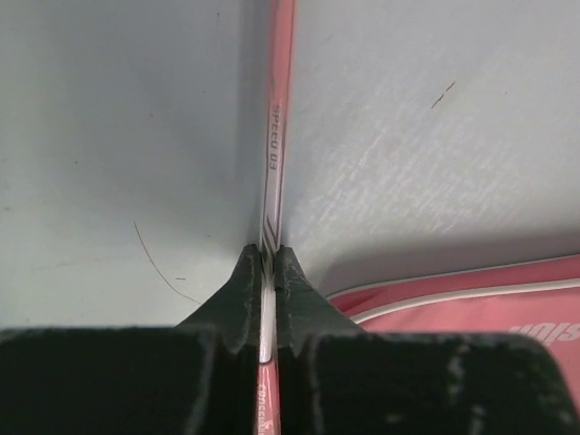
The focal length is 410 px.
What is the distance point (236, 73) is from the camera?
0.378ft

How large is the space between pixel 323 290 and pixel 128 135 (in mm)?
92

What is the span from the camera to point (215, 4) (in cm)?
10.5

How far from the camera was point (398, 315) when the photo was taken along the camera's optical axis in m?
0.15

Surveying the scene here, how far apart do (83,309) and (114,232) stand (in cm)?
4.1

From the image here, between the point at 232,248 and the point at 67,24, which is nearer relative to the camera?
the point at 67,24

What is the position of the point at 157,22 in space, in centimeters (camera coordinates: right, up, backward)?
(-3.5, 5.2, -10.6)

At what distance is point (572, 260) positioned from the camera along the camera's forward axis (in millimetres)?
159

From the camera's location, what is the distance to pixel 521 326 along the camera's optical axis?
0.17 m

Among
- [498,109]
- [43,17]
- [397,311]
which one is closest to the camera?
[43,17]

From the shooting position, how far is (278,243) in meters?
0.15

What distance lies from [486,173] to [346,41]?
0.225ft

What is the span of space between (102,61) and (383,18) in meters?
0.08

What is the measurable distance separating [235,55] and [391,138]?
5.5cm

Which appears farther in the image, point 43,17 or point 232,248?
point 232,248

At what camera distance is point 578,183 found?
0.489 ft

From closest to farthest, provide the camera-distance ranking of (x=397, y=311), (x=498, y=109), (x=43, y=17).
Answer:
(x=43, y=17) < (x=498, y=109) < (x=397, y=311)

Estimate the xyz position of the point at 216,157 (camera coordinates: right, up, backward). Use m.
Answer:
(-0.023, 0.019, -0.129)

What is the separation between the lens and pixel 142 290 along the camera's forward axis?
157 millimetres

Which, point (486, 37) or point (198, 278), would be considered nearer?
point (486, 37)

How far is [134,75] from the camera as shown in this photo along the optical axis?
0.11 meters

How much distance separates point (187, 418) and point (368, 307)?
5.02 inches

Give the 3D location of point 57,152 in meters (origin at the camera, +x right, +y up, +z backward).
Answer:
(-0.072, 0.020, -0.123)
